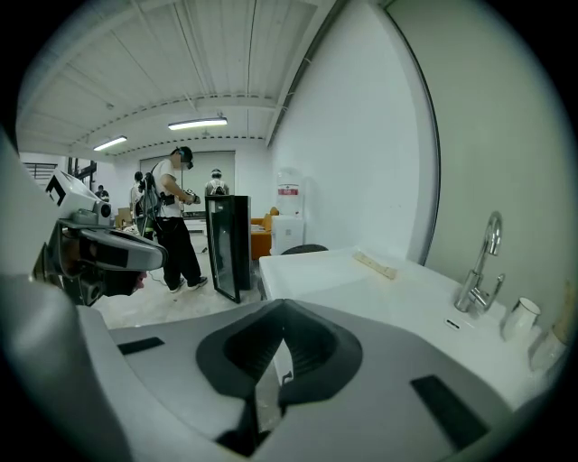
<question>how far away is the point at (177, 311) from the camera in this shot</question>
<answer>Around 37.7 inches.</answer>
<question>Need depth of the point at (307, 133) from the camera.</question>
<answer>Around 47.6 inches.</answer>
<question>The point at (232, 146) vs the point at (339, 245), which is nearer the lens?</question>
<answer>The point at (339, 245) is closer.</answer>
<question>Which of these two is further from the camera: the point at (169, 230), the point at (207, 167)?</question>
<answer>The point at (207, 167) is more distant.</answer>
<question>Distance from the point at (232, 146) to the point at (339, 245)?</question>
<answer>Somewhere around 150.7 inches.</answer>
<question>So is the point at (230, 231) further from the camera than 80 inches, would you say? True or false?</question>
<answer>False</answer>
